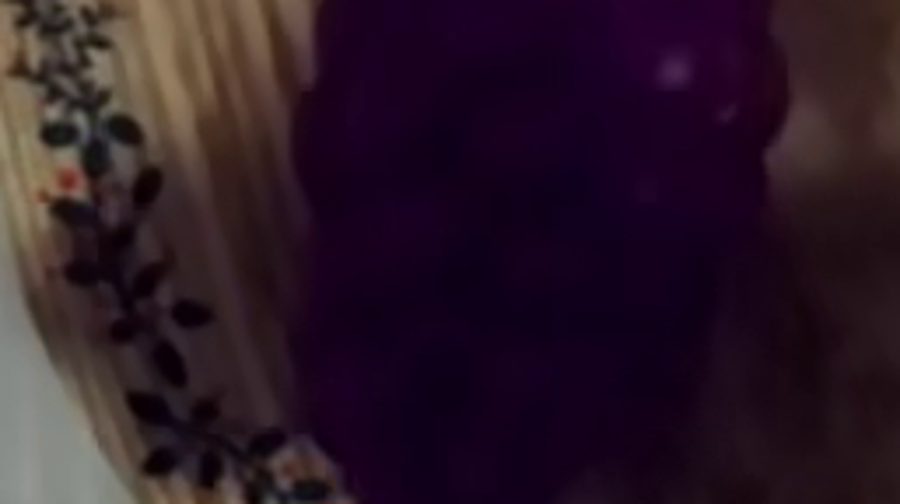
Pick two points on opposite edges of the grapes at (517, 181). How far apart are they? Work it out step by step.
Real span ≈ 6.2 cm
Endpoints: (298, 178), (764, 186)
Span in pixels = √((764 − 298)² + (186 − 178)²) = 466 px
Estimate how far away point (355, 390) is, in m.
0.18
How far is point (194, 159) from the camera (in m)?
0.21
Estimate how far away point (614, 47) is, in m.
0.15
